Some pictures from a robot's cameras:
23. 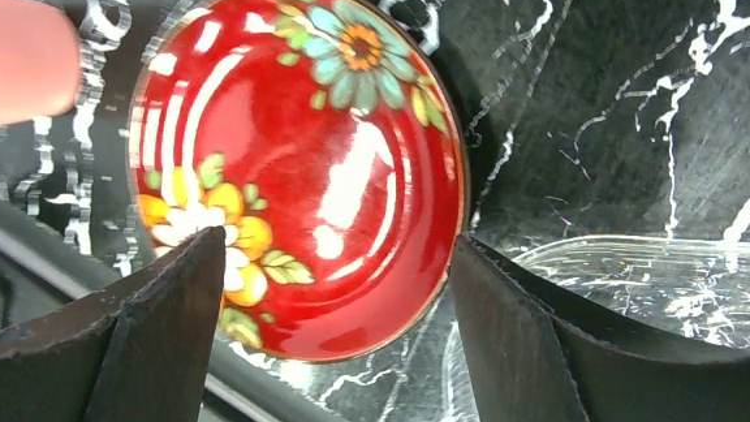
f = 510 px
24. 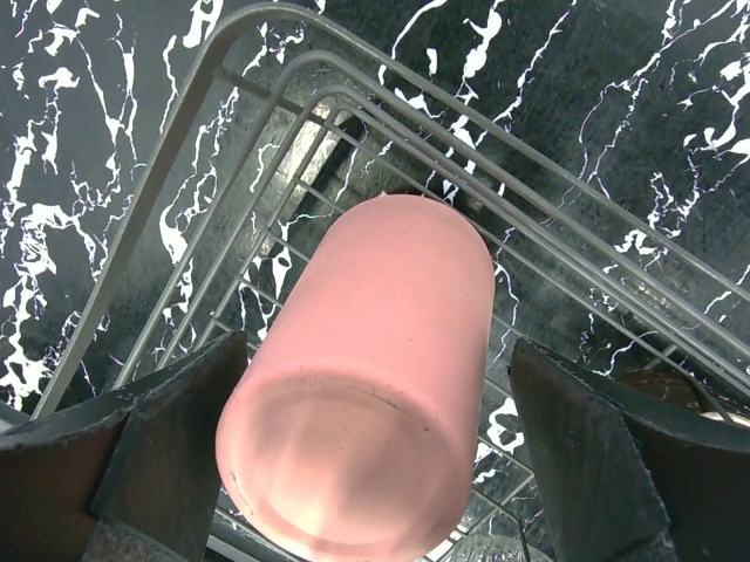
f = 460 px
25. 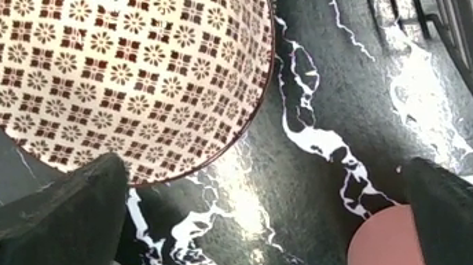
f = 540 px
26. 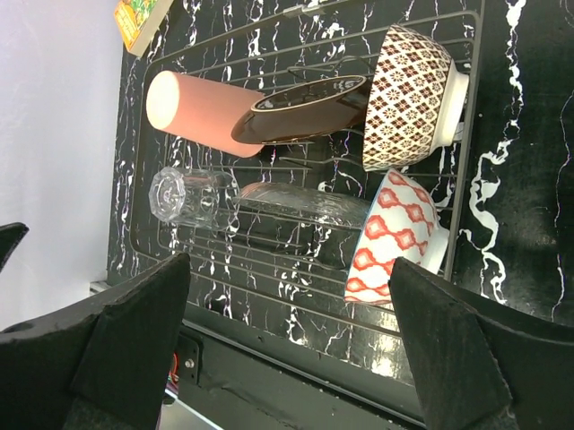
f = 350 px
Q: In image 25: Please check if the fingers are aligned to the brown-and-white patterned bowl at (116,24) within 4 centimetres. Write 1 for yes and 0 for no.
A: 0
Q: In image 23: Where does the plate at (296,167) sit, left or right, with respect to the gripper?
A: My answer: left.
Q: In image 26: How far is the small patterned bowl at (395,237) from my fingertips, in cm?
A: Estimated at 11.4 centimetres.
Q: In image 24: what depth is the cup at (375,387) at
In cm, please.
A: Somewhere near 9.3 centimetres.
